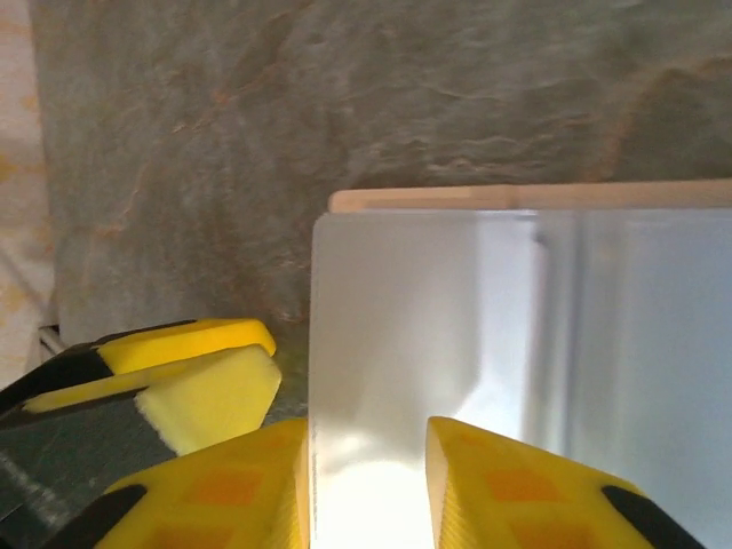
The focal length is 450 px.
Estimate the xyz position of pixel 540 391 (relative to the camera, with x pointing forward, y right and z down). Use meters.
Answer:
(0.101, 0.039, 0.028)

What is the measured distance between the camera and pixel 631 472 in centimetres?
9.1

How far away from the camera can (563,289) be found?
96 mm

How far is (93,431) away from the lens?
4.17 inches

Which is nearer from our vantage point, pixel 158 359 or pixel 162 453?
pixel 162 453

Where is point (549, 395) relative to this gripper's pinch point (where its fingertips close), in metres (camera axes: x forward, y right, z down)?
(0.007, 0.040, -0.007)

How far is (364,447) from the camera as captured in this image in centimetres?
14.5

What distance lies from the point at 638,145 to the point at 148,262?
26.5cm

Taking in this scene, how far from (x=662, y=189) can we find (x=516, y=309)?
3.8cm

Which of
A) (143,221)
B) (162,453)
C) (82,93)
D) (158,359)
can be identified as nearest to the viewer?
(162,453)

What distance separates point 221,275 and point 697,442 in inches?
7.38

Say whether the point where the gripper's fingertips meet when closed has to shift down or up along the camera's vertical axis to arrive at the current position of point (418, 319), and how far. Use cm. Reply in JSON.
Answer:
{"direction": "up", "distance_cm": 2.2}

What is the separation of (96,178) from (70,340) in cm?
19.0

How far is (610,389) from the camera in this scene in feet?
0.301

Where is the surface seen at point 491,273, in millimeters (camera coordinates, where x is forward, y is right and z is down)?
(107, 29, 1)

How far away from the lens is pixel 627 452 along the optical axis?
91 millimetres

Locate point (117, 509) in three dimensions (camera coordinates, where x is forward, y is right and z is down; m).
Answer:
(0.059, -0.034, 0.032)

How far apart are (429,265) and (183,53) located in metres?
0.178

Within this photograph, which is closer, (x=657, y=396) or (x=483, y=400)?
(x=657, y=396)

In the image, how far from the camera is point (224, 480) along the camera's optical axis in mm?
69

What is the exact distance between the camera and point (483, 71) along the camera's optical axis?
11.2 cm

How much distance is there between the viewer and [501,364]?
107 mm

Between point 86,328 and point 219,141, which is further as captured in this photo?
point 86,328

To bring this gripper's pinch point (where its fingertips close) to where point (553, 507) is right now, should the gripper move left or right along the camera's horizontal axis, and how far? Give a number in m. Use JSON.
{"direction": "right", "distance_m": 0.024}

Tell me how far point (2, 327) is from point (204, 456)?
0.561 m

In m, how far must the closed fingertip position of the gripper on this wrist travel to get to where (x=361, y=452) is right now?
0.058

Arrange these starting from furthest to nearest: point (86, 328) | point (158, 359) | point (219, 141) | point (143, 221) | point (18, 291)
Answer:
1. point (18, 291)
2. point (86, 328)
3. point (143, 221)
4. point (219, 141)
5. point (158, 359)
